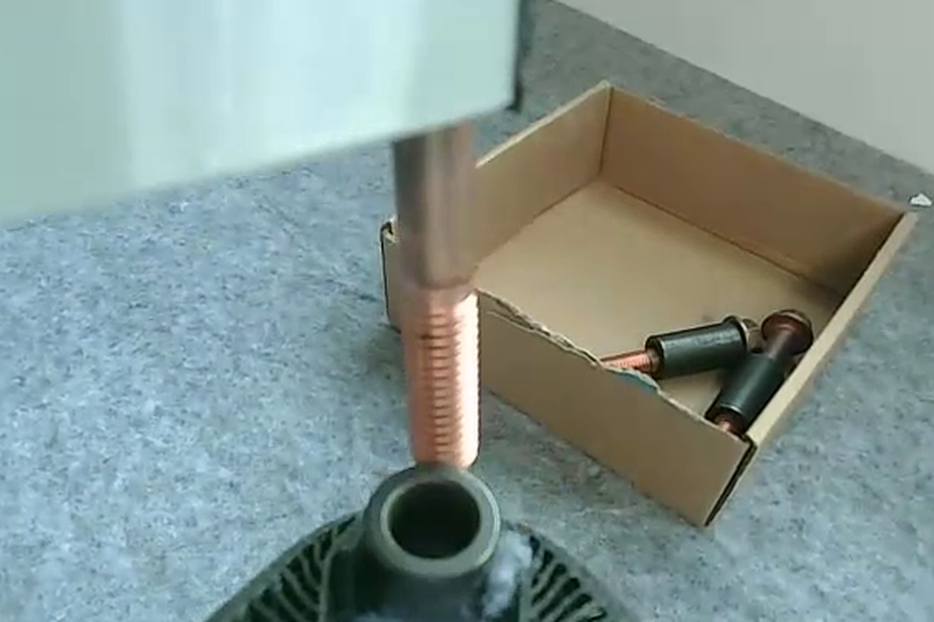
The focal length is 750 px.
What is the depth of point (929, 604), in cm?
24.0
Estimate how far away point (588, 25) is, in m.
0.508
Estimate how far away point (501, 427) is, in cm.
27.8
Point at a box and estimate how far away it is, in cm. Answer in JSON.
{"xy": [629, 223], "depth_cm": 36.1}
